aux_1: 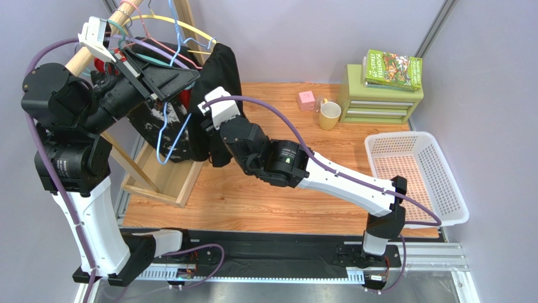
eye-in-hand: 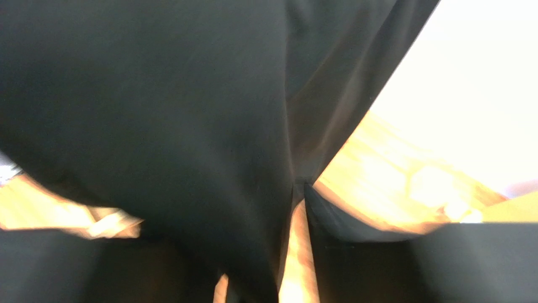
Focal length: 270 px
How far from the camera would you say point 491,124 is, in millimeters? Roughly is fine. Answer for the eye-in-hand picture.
590

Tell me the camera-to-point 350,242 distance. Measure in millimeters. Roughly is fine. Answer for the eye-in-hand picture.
64

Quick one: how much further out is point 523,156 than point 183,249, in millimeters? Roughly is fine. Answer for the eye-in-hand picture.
524

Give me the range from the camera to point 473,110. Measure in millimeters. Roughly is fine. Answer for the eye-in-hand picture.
593

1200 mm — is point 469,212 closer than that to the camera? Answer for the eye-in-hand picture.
yep

